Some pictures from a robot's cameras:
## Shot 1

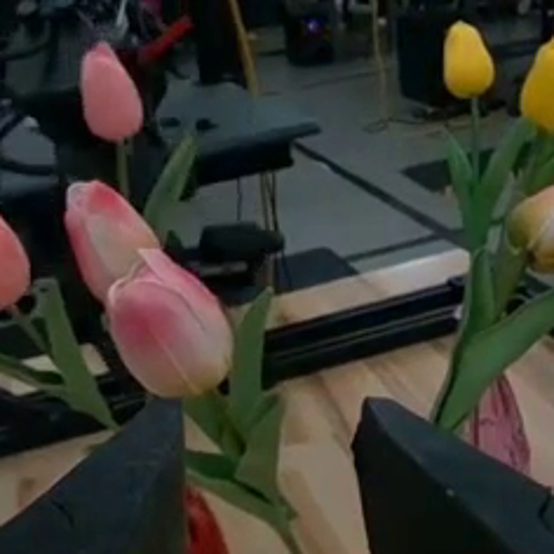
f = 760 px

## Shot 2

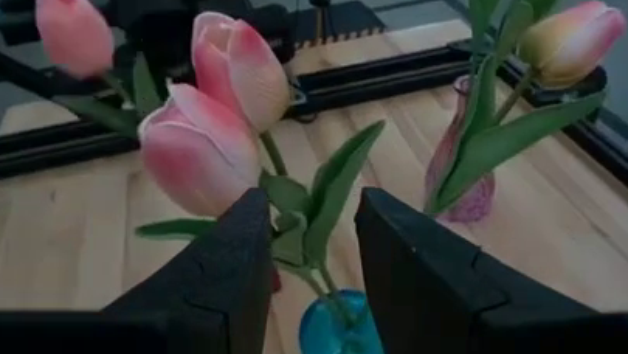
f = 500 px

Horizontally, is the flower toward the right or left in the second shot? Right
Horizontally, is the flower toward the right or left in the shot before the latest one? Left
